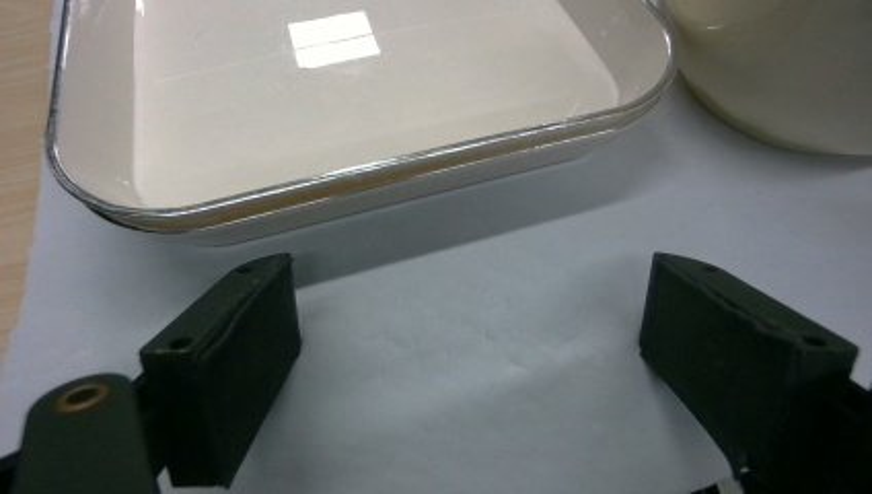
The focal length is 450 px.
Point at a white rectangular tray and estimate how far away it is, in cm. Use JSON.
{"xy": [340, 101], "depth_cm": 13.0}
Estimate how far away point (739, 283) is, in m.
0.075
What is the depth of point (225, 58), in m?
0.137
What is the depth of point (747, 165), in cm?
12.9
